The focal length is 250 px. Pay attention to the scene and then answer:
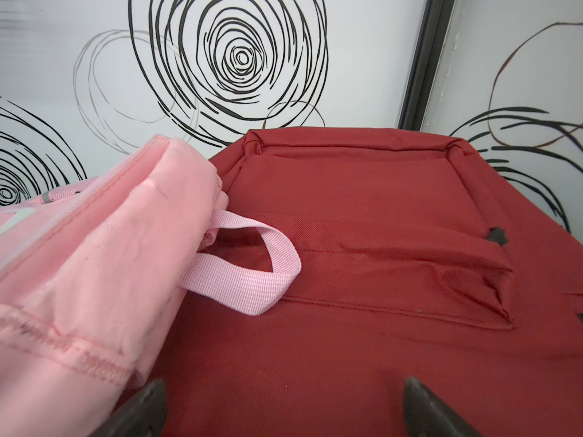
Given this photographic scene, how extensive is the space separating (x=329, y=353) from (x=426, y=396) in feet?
0.14

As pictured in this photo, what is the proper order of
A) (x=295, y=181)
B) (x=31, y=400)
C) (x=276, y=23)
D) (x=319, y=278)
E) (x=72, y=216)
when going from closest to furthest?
(x=31, y=400)
(x=72, y=216)
(x=319, y=278)
(x=295, y=181)
(x=276, y=23)

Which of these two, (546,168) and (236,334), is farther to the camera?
(546,168)

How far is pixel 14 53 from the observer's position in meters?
0.38

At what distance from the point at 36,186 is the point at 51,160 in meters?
0.06

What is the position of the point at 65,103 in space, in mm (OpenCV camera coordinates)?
(-393, -187, 418)

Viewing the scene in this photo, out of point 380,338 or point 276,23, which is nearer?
point 380,338

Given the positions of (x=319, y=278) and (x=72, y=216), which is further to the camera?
(x=319, y=278)

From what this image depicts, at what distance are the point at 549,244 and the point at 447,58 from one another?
32.5cm

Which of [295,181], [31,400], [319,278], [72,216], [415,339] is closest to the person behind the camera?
[31,400]

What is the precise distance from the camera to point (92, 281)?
0.08 m

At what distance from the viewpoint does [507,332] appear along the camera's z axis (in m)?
0.12

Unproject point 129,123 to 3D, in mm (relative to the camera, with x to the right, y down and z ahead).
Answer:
(-298, -162, 444)

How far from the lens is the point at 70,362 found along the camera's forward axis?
2.79 inches

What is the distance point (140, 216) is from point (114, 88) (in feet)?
1.48

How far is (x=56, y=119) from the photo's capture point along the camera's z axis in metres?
0.43

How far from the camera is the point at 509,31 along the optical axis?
28.6cm

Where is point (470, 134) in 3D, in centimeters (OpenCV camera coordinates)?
(25.2, -11.1, 35.1)

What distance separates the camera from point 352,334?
0.389ft

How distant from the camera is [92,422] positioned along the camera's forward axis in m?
0.07

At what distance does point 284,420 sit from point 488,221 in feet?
0.60

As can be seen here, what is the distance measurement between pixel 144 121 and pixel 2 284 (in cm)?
45.9

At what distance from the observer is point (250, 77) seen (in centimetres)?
43.4
